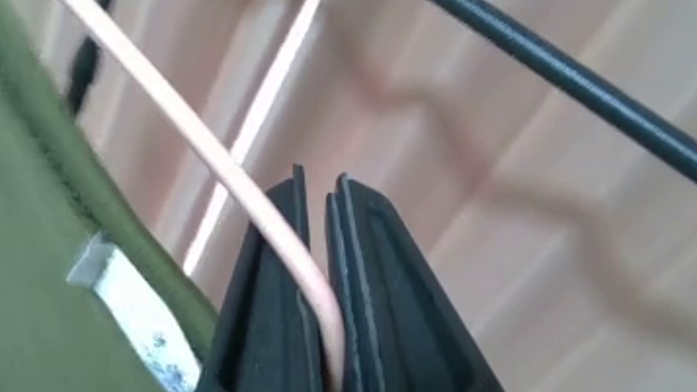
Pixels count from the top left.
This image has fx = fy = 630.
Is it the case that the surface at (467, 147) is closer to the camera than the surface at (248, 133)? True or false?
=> True
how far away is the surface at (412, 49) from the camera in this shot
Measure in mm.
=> 691 mm
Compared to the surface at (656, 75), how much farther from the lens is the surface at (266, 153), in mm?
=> 183 mm
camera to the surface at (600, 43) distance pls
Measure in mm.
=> 619 mm
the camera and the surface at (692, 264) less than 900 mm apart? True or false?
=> True
